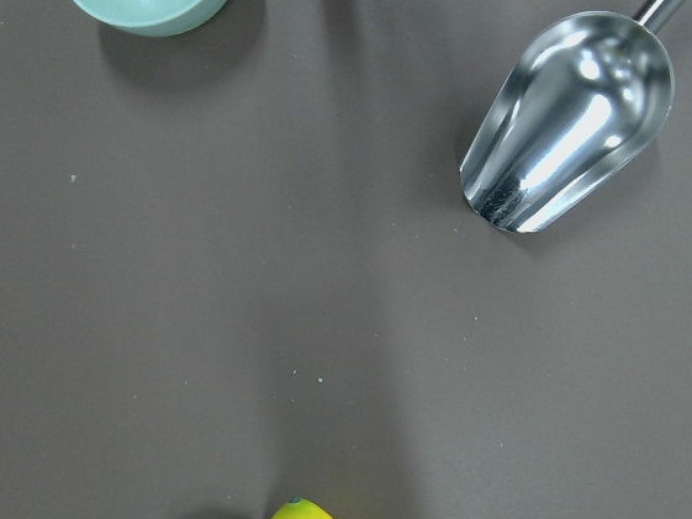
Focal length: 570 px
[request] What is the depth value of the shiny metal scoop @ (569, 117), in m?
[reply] 0.366 m
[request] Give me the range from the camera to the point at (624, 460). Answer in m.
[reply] 0.370 m
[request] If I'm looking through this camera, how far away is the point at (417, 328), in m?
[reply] 0.398 m
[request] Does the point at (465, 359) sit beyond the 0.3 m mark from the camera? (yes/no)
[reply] yes
